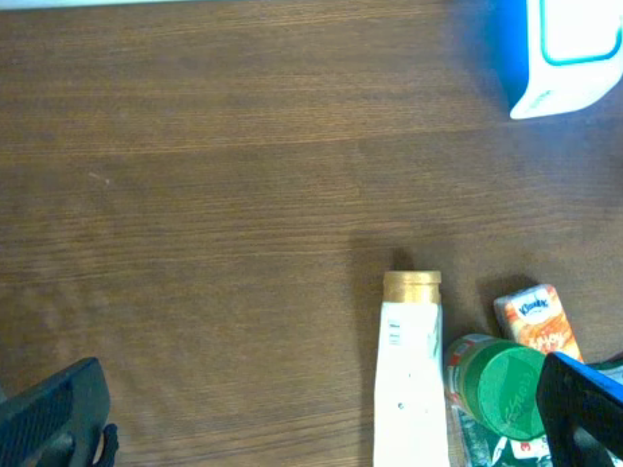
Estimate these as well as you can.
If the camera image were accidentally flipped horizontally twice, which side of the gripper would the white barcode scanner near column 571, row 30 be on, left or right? Right.
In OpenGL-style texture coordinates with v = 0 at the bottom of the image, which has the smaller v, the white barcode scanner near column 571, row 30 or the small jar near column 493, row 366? The small jar.
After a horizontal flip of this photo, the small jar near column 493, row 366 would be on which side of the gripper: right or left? Left.
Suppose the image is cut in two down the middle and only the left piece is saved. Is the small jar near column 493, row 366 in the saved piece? No.
